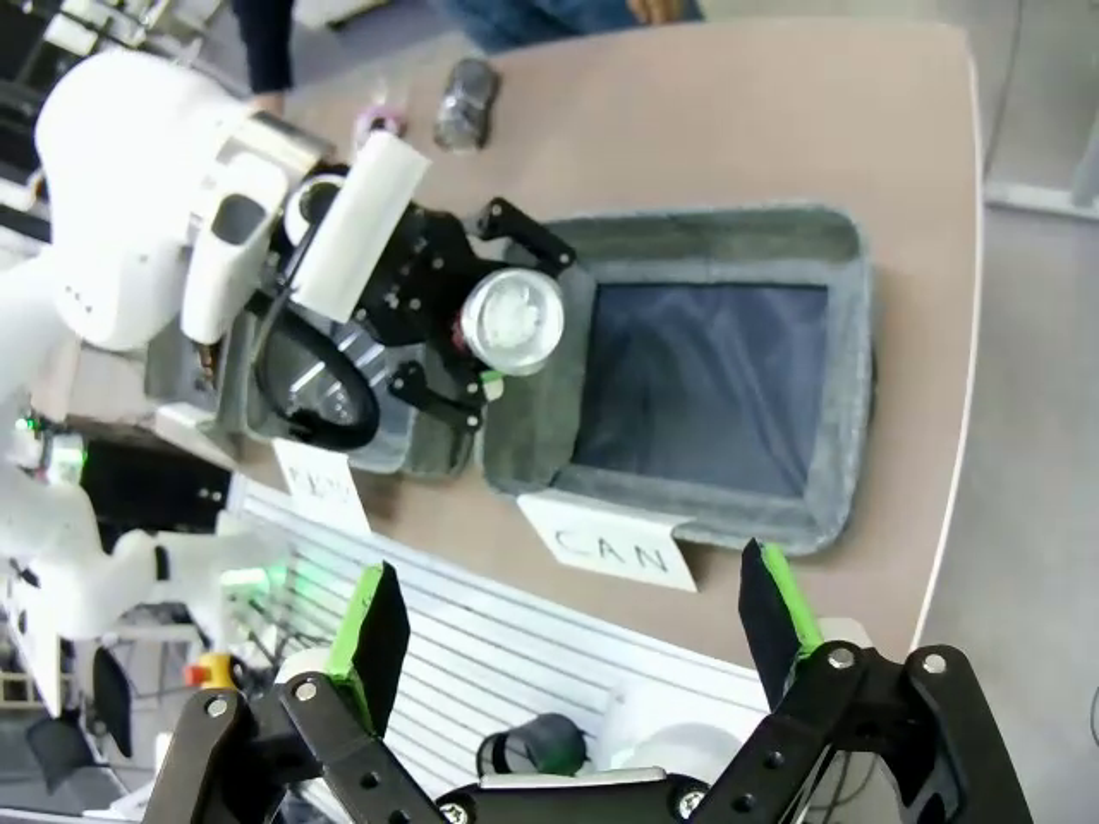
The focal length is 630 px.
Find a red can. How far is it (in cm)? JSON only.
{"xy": [512, 318], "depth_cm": 29.6}
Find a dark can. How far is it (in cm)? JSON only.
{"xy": [462, 100], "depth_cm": 64.7}
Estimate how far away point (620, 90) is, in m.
0.590
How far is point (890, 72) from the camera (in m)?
0.445
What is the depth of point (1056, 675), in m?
0.900
